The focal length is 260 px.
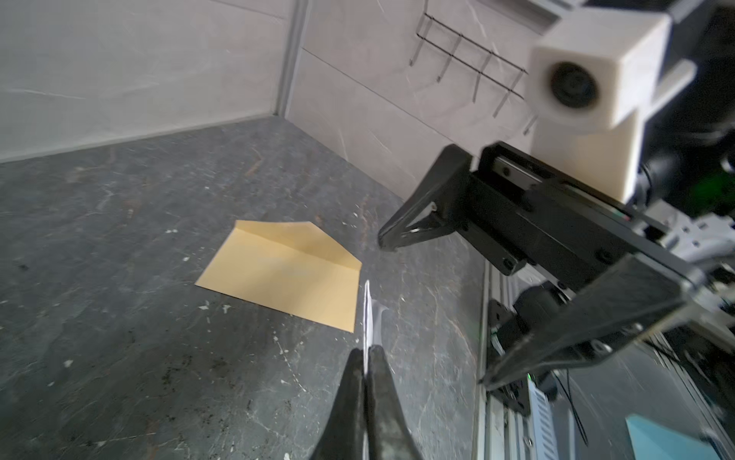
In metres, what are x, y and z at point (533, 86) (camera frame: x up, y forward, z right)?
(0.054, 0.113, 0.073)

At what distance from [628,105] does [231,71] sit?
723 millimetres

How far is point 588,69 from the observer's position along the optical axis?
9.0 cm

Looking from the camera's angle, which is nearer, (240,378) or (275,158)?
(240,378)

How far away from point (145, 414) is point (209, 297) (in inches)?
4.64

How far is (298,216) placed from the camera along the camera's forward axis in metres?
0.50

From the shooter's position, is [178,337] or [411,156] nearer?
[178,337]

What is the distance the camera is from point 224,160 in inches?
20.70

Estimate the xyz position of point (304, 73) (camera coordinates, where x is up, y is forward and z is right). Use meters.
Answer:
(0.394, 0.753, -0.182)

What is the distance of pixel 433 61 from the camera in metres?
0.61

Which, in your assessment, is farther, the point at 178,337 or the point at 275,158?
the point at 275,158

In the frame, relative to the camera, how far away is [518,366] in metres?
0.10

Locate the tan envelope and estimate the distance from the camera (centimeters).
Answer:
[286,274], 39.8 centimeters

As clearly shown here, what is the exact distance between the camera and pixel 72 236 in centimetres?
31.2

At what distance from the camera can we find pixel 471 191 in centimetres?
18.9

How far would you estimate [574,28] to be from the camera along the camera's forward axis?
0.09 metres

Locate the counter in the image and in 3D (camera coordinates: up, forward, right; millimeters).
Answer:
[119, 279], at (-68, 301, -291)

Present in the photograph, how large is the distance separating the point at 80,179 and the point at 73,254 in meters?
0.13

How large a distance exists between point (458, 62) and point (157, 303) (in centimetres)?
68.9
